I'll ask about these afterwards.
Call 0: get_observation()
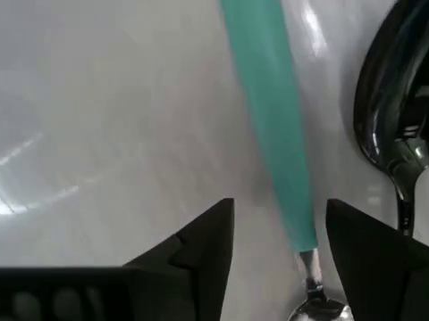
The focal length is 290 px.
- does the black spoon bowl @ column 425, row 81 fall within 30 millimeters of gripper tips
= No
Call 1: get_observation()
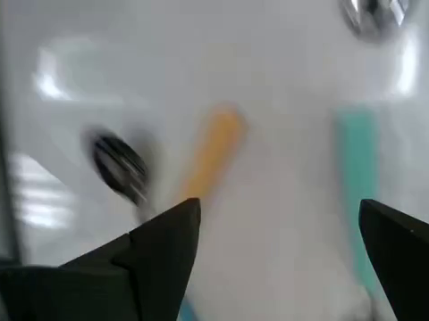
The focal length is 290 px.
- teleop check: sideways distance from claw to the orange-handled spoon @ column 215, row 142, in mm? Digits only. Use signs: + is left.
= 36
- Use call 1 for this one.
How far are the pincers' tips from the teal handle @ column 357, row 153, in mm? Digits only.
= 89
